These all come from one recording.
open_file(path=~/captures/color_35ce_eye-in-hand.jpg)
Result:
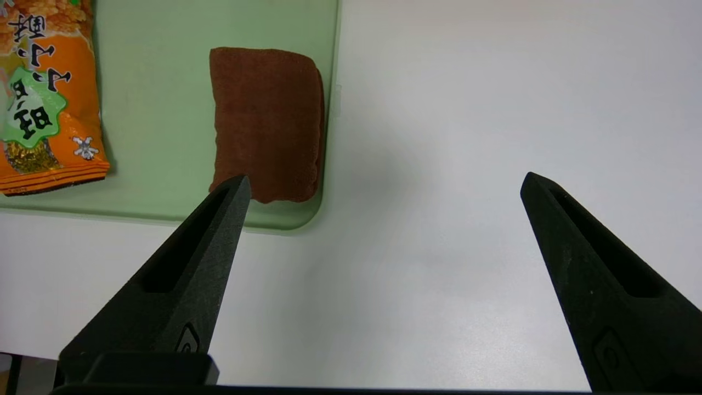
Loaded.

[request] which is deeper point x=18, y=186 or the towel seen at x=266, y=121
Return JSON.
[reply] {"answer": "point x=18, y=186"}
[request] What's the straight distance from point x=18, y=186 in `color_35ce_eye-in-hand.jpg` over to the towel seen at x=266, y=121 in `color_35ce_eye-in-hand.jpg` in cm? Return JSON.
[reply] {"answer_cm": 26.5}
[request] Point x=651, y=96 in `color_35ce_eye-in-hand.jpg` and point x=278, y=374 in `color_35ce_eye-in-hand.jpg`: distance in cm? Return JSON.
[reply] {"answer_cm": 39.4}
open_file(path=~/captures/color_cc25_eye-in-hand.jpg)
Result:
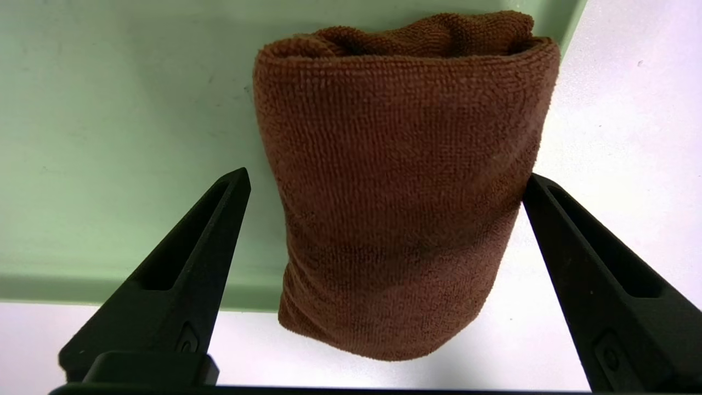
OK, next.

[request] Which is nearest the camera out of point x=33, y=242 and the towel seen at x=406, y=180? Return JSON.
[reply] {"answer": "towel seen at x=406, y=180"}
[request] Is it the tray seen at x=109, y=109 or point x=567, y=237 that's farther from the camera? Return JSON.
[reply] {"answer": "tray seen at x=109, y=109"}
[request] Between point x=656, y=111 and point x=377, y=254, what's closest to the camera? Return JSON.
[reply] {"answer": "point x=377, y=254"}
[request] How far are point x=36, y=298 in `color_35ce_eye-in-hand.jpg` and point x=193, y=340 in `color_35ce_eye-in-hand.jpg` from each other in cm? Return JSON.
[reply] {"answer_cm": 40.2}
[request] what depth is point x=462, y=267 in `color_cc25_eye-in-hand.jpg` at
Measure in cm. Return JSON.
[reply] {"answer_cm": 11.7}
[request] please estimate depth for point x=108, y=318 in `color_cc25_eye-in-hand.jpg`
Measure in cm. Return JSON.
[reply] {"answer_cm": 6.5}
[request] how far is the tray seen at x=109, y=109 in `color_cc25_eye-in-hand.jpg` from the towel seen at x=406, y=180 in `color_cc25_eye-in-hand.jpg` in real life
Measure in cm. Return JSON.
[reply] {"answer_cm": 12.2}
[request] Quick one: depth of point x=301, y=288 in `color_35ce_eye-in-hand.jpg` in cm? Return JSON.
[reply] {"answer_cm": 31.7}
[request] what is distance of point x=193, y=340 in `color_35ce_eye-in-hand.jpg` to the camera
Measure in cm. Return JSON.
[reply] {"answer_cm": 7.7}
